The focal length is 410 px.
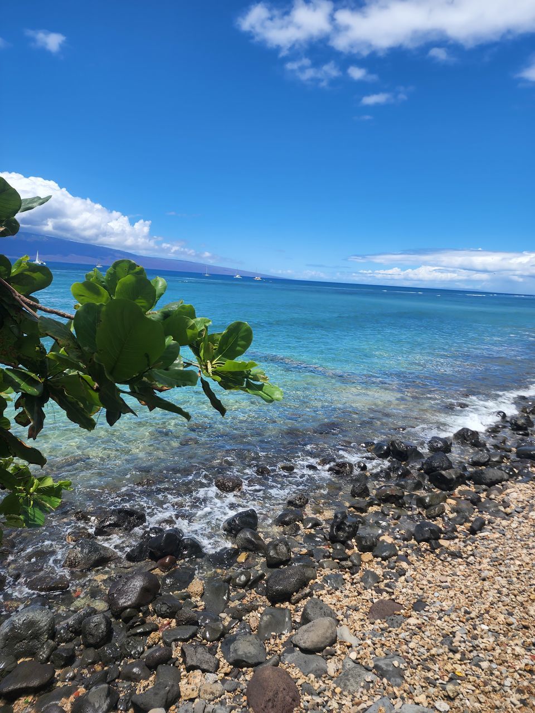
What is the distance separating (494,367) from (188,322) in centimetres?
2398

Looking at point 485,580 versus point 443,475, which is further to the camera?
point 443,475

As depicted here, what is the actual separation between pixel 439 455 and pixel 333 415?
12.5 ft

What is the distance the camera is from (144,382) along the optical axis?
1.09 m

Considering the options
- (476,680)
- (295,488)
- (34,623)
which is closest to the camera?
(476,680)

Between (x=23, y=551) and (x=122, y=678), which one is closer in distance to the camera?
(x=122, y=678)

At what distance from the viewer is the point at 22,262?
4.50 feet

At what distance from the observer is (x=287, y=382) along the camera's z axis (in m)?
15.8

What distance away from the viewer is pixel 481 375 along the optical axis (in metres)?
19.5

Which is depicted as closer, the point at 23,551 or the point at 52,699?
the point at 52,699

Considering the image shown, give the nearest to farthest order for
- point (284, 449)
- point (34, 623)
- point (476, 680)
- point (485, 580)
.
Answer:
point (476, 680), point (34, 623), point (485, 580), point (284, 449)

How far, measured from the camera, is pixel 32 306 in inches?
44.3

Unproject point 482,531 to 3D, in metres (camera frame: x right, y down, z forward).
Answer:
(3.48, 2.82, 6.57)

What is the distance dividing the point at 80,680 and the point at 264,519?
11.4 ft

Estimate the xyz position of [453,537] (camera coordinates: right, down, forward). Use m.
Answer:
(2.94, 2.85, 6.42)

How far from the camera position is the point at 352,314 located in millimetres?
54594

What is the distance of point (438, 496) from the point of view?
758 centimetres

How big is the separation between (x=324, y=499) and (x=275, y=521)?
49.8 inches

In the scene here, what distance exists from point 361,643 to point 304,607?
31.2 inches

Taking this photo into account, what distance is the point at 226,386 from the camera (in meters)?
1.25

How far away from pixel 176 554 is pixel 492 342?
3274 cm

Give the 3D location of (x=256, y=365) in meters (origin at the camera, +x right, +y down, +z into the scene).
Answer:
(-0.03, 0.03, 1.26)

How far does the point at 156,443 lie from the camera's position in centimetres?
983
